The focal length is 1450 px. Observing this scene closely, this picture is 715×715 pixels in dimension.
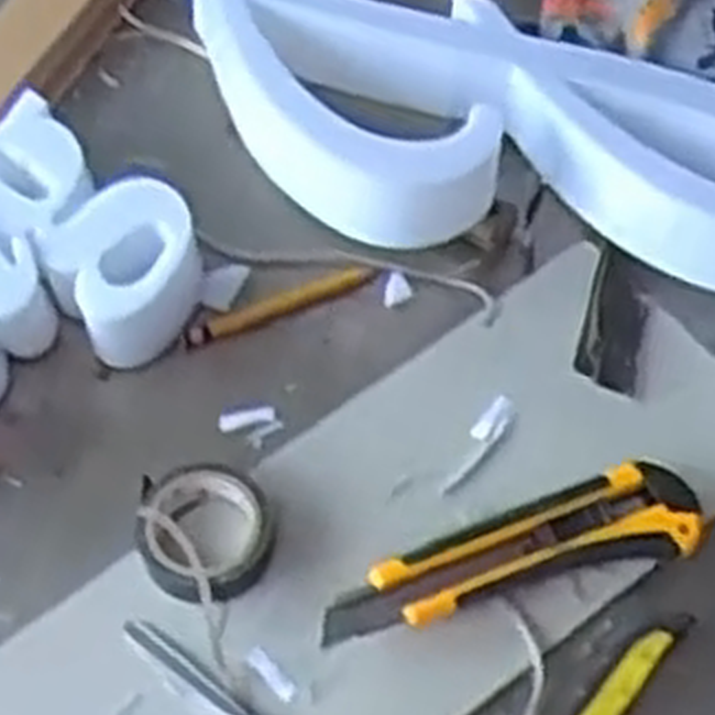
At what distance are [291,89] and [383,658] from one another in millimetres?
259

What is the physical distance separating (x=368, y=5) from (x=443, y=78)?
2.05 inches

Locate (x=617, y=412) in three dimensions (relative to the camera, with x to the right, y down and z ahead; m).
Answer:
(0.114, 0.024, 0.648)

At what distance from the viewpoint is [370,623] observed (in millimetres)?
587

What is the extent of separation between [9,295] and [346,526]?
0.589 ft

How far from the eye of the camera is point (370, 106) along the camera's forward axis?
733 millimetres

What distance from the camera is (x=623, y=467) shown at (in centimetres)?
61.5

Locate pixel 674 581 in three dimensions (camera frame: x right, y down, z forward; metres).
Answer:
(0.130, 0.092, 0.611)

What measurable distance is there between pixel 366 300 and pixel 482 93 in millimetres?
117

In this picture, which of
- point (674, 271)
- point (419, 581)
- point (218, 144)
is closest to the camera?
point (419, 581)

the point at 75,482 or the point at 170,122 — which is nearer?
the point at 75,482

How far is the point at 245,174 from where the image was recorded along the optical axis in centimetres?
71.2

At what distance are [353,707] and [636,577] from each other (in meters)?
0.129

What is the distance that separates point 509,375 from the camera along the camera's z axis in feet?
2.150

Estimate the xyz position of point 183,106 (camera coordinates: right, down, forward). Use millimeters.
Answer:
(-90, -130, 745)

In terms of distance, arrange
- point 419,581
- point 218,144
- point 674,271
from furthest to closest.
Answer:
point 218,144 → point 674,271 → point 419,581

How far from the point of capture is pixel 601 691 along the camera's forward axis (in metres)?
0.582

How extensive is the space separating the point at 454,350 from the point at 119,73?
9.39 inches

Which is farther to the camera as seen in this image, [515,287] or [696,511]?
[515,287]

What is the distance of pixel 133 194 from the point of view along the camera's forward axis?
64.9 cm

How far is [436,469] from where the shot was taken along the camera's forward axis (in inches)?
25.03

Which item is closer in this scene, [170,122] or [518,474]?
[518,474]

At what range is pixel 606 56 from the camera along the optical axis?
0.696 meters
